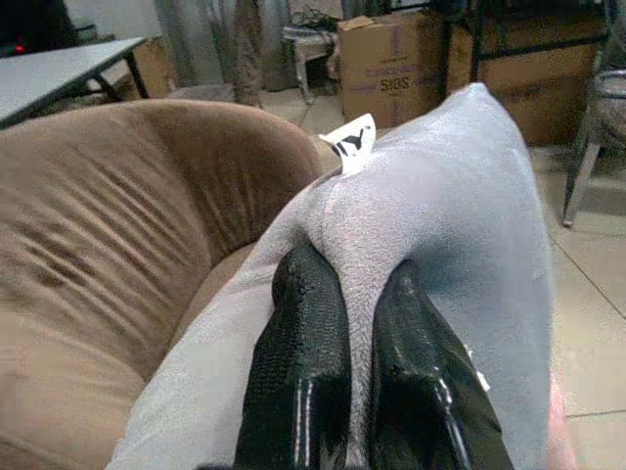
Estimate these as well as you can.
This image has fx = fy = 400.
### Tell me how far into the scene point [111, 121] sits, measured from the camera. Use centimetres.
~72.6 centimetres

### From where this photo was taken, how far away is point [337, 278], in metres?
~0.075 metres

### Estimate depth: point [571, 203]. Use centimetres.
~130.3 centimetres

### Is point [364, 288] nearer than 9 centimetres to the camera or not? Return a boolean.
true

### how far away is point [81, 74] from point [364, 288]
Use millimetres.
~1183 millimetres

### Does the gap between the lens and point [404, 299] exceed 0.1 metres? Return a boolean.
false

